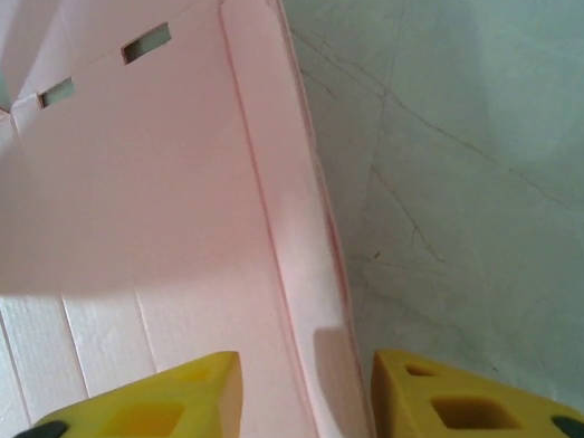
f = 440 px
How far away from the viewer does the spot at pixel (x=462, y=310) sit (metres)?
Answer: 0.101
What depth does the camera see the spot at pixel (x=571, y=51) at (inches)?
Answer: 3.3
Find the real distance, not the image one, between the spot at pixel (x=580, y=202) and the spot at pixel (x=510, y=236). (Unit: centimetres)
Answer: 1.5
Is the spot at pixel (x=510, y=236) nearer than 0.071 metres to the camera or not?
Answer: no
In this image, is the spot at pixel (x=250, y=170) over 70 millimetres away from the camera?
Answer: yes
